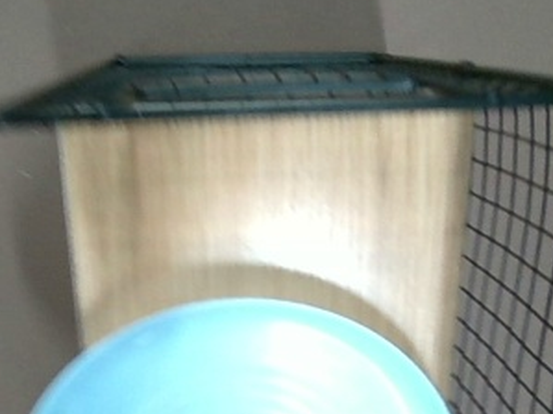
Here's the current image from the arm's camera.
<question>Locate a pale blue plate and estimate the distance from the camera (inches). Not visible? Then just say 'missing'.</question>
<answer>(254, 398), 11.3 inches</answer>
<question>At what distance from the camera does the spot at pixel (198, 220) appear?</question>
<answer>around 10.8 inches</answer>
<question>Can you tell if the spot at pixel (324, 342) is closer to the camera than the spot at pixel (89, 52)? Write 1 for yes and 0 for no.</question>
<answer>1</answer>
